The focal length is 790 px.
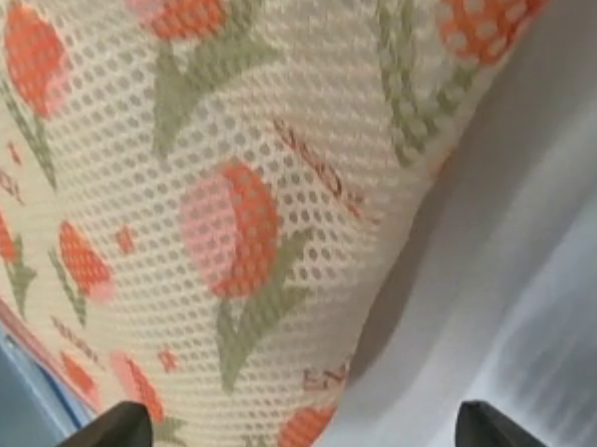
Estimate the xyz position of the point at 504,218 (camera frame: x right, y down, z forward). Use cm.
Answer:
(3.6, -0.1, 13.6)

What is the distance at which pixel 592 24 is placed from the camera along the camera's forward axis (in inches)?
4.37

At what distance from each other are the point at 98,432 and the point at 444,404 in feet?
0.261

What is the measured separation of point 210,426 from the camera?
179 millimetres

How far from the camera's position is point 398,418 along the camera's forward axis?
7.28 inches

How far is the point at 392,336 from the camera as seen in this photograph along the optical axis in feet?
0.577

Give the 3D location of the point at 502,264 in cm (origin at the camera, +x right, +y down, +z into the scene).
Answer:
(3.7, 0.7, 14.0)

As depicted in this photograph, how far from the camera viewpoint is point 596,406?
13.3cm

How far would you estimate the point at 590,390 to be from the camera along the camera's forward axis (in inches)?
5.24

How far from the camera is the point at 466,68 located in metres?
0.102

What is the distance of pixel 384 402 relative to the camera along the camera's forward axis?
0.615 feet

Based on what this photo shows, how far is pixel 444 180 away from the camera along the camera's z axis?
0.145 metres

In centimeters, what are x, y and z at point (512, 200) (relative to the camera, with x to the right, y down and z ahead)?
(3.7, -0.4, 13.4)
